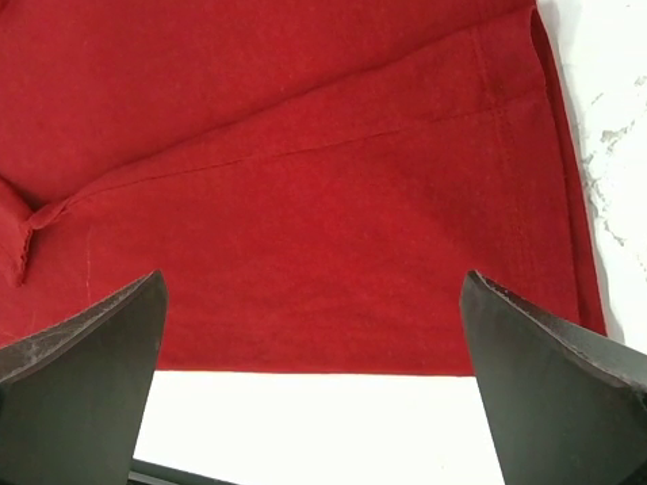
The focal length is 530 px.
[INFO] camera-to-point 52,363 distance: 88 millimeters
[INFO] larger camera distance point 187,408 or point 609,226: point 187,408
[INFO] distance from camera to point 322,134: 282 millimeters
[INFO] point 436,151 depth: 254 millimeters
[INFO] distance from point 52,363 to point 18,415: 11 millimeters
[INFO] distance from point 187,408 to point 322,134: 246 millimeters
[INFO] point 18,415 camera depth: 78 millimeters
